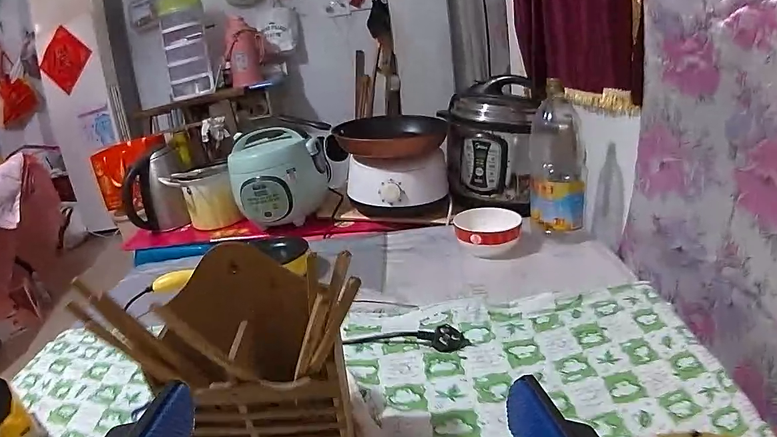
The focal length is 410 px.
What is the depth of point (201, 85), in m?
1.892
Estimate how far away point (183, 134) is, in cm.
194.6
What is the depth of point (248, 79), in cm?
186.0
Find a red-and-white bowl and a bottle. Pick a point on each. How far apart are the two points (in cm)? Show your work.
Red-and-white bowl: at (486, 231), depth ≈ 64.8 cm
Bottle: at (555, 163), depth ≈ 64.2 cm
Gap in the image plane ≈ 18.4 cm
Depth gap = 64.8 - 64.2 = 0.6 cm
Total distance = √(gap in the image plane² + depth gap²) = √(18.4² + 0.6²) = 18.4 cm
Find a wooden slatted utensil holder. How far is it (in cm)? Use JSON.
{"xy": [271, 423], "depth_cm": 28.8}
